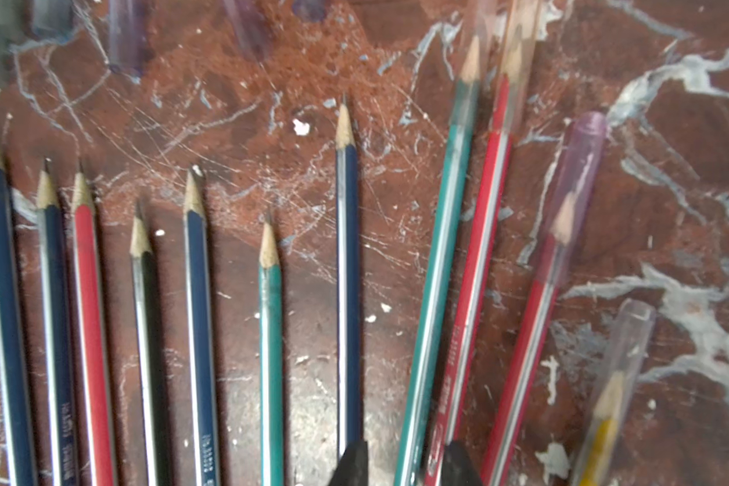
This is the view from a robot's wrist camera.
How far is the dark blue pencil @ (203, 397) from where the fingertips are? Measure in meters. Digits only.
0.077
